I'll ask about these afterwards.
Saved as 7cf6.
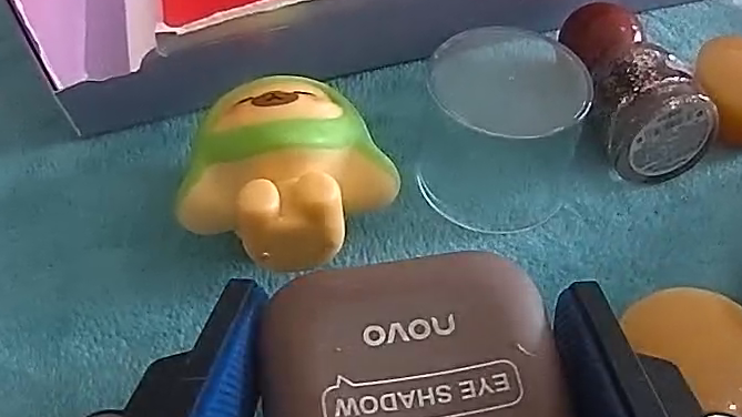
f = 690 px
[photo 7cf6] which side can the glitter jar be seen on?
right
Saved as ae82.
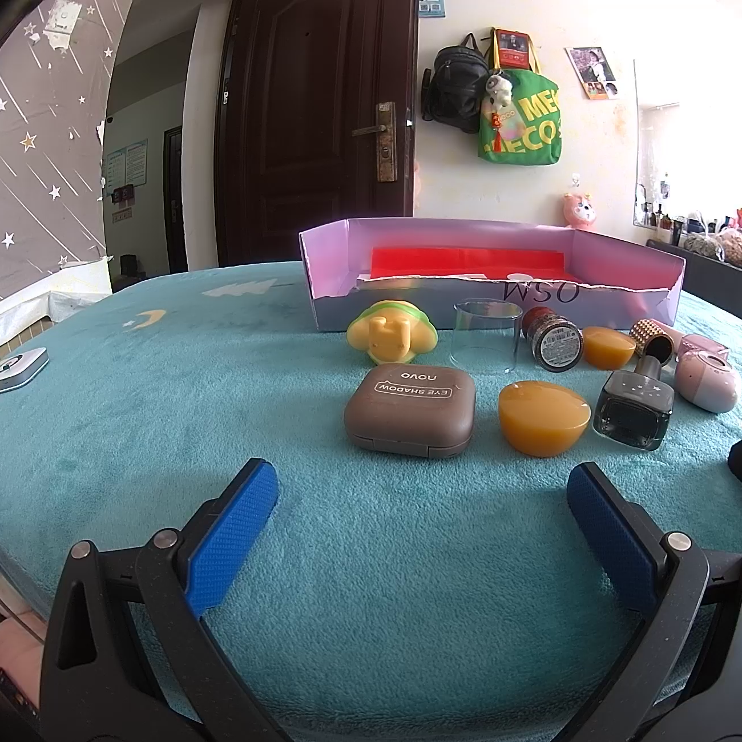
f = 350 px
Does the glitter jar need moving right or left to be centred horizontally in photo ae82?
left
